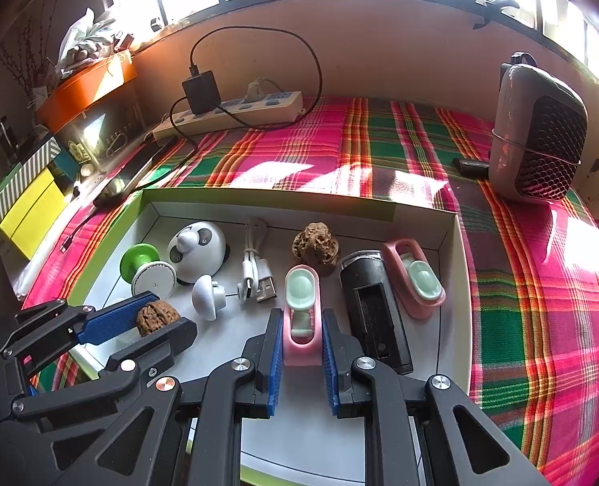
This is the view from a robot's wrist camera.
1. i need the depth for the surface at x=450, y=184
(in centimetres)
19.0 cm
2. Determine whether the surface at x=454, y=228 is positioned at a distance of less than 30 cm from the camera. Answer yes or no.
Yes
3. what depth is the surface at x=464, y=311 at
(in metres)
0.089 m
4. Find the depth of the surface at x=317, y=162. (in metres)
0.228 m
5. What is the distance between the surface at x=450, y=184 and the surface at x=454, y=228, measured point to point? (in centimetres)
10.0 cm
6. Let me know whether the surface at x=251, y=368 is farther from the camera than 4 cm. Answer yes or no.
Yes
